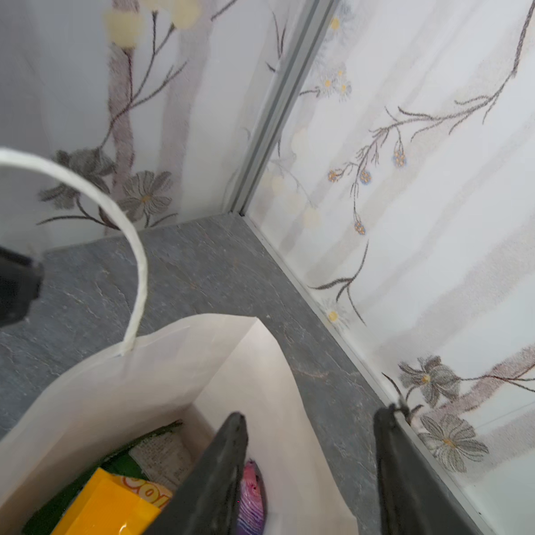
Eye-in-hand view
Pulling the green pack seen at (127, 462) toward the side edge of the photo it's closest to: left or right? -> Left.
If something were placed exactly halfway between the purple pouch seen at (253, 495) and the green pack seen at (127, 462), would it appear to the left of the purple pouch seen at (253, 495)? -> Yes.
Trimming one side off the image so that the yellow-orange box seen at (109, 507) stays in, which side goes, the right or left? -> Right.
